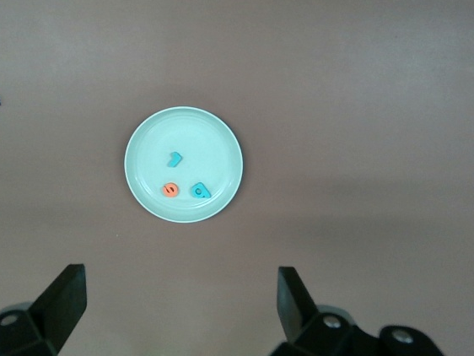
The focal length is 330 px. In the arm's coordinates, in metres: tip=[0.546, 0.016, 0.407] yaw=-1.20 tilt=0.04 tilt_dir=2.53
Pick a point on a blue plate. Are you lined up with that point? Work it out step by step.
Blue plate: at (190, 132)
Spot straight below the gripper: (205, 157)
Gap right in the picture ≈ -0.026 m
Gap up in the picture ≈ 0.042 m
Picture right, in the arm's axes = (cos(yaw), sin(yaw)) = (cos(-1.20), sin(-1.20)) = (0.362, -0.932)
Picture up, in the arm's axes = (-sin(yaw), cos(yaw)) = (0.932, 0.362)
Move = gap right × picture right + gap up × picture up = -0.026 × (0.362, -0.932) + 0.042 × (0.932, 0.362) = (0.030, 0.039) m
Target = tip + move = (0.546, 0.016) + (0.030, 0.039) = (0.576, 0.055) m
Distance to move = √(0.030² + 0.039²) = 0.049 m
Lined up (within 0.02 m)? 0.049 ≥ 0.02, so no
